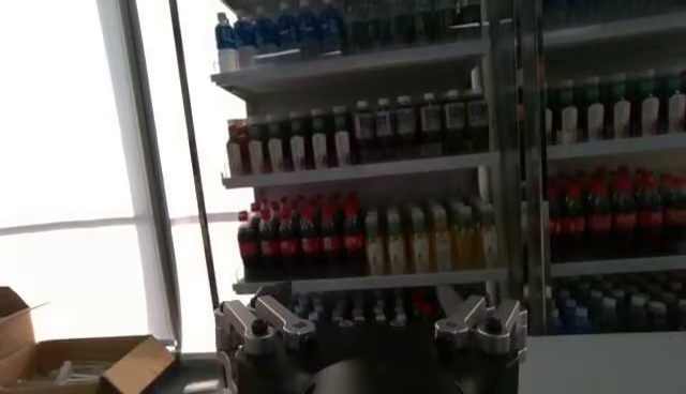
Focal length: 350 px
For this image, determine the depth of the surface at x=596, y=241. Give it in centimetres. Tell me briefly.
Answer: Roughly 107.4 cm from the viewpoint.
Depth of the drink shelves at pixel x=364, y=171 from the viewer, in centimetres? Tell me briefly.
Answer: Roughly 112.6 cm.
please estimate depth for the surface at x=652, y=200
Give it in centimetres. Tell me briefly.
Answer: Roughly 103.5 cm from the viewpoint.
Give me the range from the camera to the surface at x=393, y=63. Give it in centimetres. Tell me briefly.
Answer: It's 111.6 cm away.
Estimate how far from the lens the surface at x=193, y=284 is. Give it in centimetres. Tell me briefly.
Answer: 196.9 cm.
